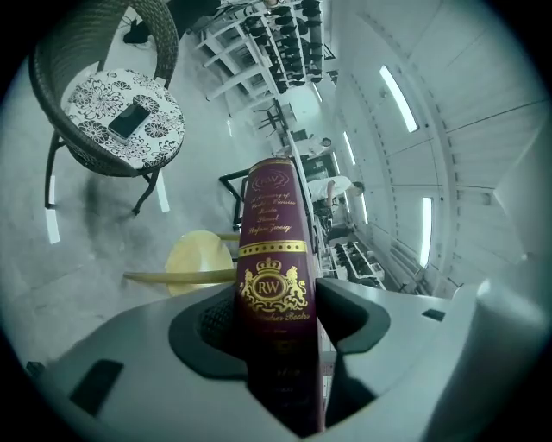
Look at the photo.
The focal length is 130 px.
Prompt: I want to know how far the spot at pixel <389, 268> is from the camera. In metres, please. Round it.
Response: 3.03 m.

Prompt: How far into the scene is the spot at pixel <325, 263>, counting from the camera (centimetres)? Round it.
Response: 367 cm.

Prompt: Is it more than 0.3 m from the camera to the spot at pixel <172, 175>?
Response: Yes.

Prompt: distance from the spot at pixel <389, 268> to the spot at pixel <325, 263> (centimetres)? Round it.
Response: 199 cm.

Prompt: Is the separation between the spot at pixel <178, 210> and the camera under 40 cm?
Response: No.

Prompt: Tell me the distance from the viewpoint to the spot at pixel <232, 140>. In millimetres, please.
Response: 1509 mm.

